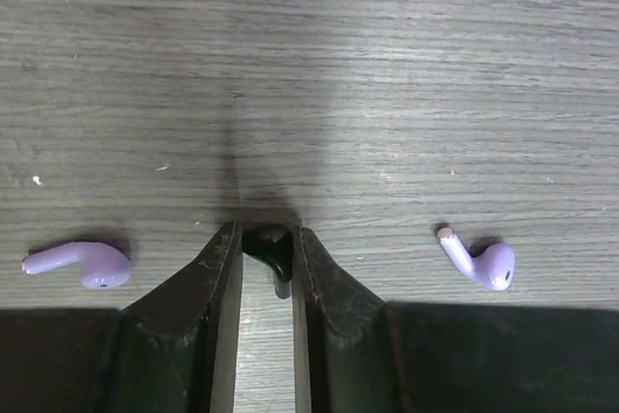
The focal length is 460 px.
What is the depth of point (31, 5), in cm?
11.2
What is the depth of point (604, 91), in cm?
14.1
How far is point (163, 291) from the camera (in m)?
0.088
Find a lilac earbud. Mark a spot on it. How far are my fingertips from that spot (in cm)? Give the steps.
Where the fingertips would meet: pixel (263, 233), depth ≈ 14.9 cm
Lilac earbud: pixel (493, 269), depth ≈ 15.7 cm
Ahead = object depth − fingertip depth = 15.7 − 14.9 = 0.8 cm
Right of the fingertips ≈ 7.9 cm
Down from the fingertips ≈ 1.4 cm
Distance = √(ahead² + right² + down²) = √(0.8² + 7.9² + 1.4²) = 8.1 cm
